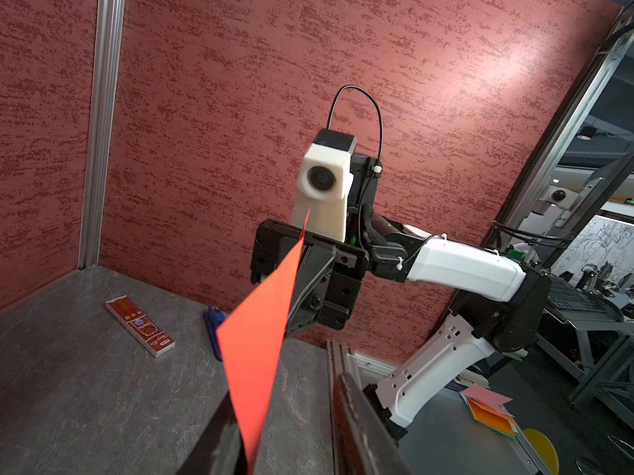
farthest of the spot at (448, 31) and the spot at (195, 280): the spot at (195, 280)
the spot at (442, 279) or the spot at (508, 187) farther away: the spot at (508, 187)
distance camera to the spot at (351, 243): 32.0 centimetres
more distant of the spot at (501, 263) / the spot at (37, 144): the spot at (37, 144)
